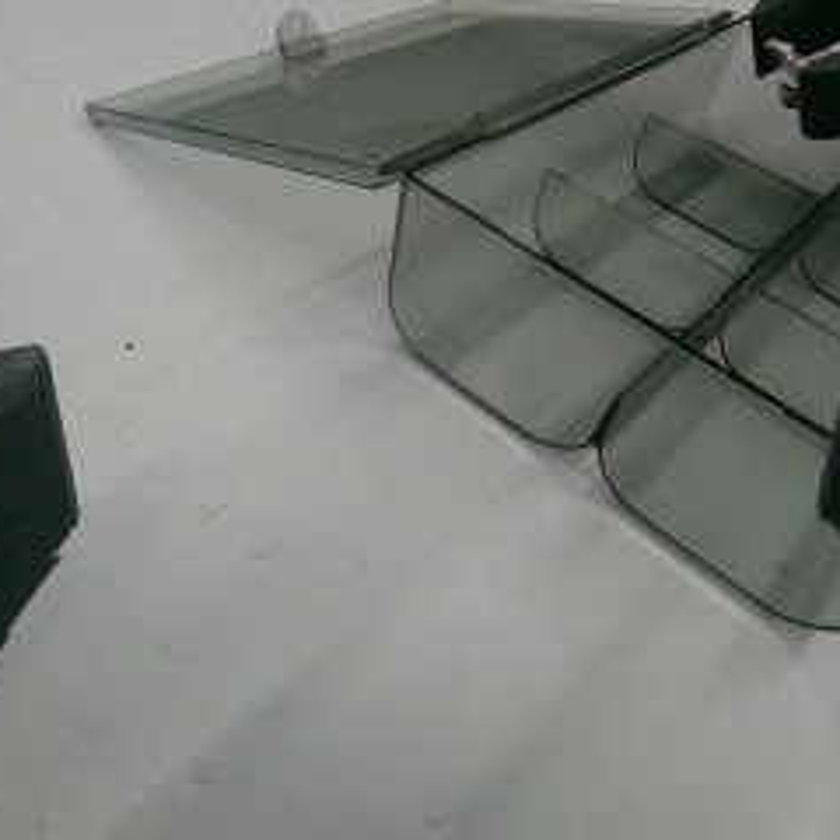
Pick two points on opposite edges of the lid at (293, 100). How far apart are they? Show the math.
Real size ≈ 15.5 cm
Edges: (89, 114), (613, 80)
Size in the image = √((613 − 89)² + (114 − 80)²) = 525 px
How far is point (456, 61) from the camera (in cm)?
30.1
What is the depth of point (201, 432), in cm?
16.1
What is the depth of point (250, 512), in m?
0.151
